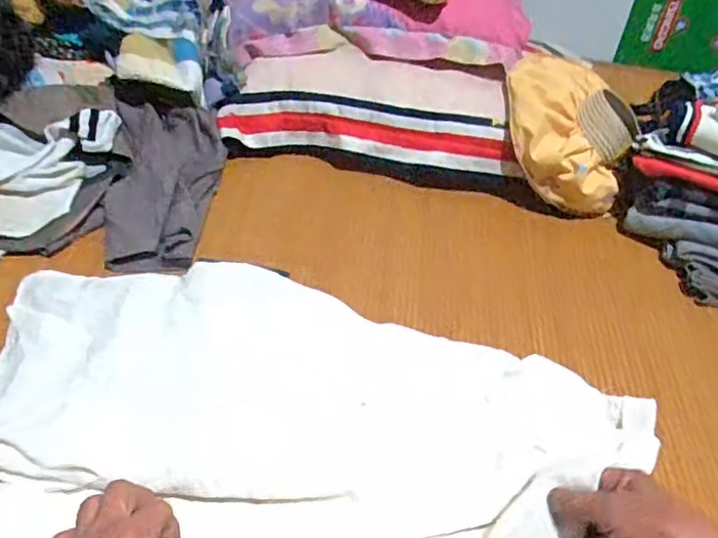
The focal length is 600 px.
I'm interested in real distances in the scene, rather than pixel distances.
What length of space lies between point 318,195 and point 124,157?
237 millimetres

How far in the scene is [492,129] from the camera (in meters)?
0.74

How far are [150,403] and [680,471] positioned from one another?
473 millimetres

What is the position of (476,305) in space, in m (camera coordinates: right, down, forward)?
(0.128, 0.040, 0.653)

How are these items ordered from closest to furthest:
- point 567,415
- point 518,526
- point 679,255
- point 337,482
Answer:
point 518,526 < point 337,482 < point 567,415 < point 679,255

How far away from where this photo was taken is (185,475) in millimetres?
449

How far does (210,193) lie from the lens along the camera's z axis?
701mm

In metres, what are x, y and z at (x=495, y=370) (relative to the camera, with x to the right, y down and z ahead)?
(0.128, 0.095, 0.558)

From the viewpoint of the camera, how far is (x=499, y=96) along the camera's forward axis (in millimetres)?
747

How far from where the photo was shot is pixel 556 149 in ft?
2.32

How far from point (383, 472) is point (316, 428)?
0.218 ft

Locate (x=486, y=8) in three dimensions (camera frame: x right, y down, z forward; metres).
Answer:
(0.174, -0.356, 0.814)

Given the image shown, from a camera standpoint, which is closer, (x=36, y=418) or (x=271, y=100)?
(x=36, y=418)

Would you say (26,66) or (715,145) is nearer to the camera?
(715,145)

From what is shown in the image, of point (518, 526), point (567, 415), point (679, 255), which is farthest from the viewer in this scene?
point (679, 255)

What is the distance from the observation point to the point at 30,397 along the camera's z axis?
51.0cm

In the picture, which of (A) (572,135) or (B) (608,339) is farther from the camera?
(A) (572,135)

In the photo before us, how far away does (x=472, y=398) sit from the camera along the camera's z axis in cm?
53.8

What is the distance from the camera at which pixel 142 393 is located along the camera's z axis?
1.667 ft

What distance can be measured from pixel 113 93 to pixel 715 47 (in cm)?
97.7

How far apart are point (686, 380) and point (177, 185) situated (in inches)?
23.23

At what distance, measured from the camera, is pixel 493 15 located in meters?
0.81

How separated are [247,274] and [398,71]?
351 millimetres
